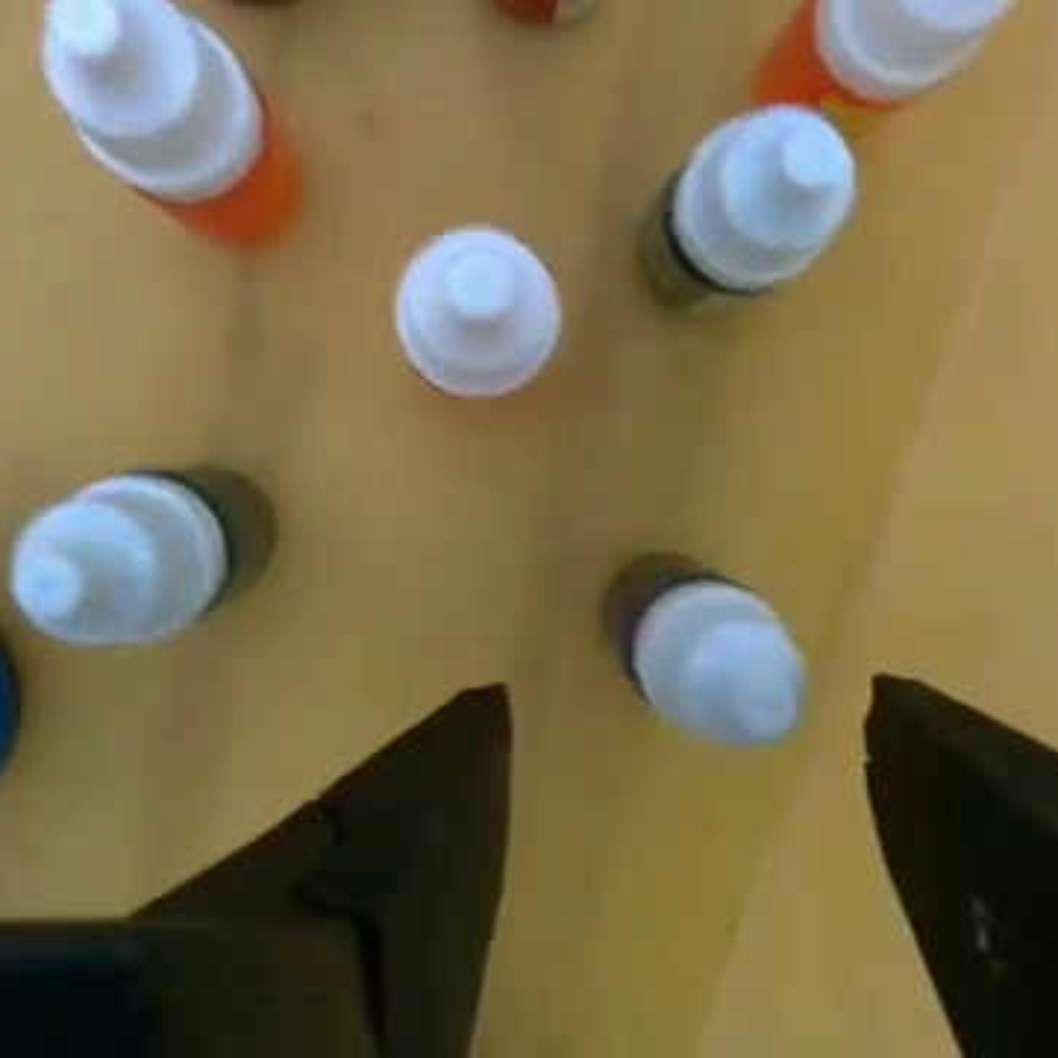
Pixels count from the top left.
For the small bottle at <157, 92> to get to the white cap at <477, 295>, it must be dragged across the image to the right.
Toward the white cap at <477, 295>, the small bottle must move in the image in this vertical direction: down.
